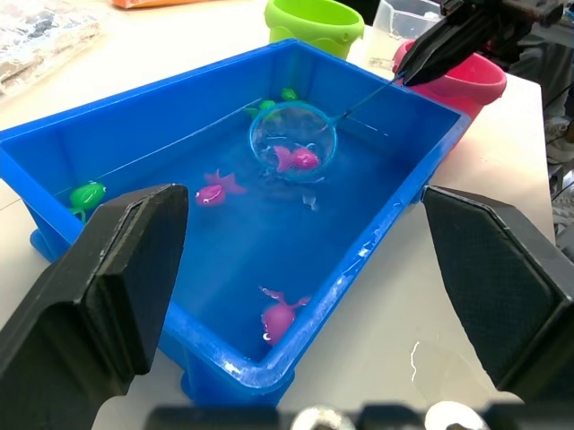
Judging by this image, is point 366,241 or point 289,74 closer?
point 366,241

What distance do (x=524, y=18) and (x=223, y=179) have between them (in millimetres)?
249

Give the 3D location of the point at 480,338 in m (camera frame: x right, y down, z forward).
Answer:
(0.041, 0.027, 0.074)

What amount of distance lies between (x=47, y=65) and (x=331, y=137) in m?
0.33

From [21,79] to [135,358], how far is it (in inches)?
16.76

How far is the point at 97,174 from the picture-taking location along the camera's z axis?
23.1 cm

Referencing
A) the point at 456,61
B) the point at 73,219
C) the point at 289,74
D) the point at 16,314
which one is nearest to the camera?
the point at 16,314

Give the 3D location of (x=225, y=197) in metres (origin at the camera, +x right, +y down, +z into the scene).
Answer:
(-0.045, -0.011, 0.273)

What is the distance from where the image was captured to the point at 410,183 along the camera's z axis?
0.22 m

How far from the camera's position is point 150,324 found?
0.07 meters

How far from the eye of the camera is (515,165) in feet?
1.40

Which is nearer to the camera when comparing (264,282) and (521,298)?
(521,298)

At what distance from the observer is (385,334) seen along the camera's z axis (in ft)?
0.72

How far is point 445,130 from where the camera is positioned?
298 millimetres

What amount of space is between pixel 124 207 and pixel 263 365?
0.08 metres

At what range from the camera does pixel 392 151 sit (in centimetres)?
33.2

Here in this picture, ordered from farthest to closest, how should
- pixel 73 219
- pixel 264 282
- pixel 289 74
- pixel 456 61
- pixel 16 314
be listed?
pixel 289 74
pixel 456 61
pixel 264 282
pixel 73 219
pixel 16 314

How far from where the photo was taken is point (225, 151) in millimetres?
306

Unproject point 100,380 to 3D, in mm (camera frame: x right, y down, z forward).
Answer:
(-33, 30, 63)

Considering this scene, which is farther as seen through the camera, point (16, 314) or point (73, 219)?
point (73, 219)

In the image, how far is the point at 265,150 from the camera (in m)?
0.30
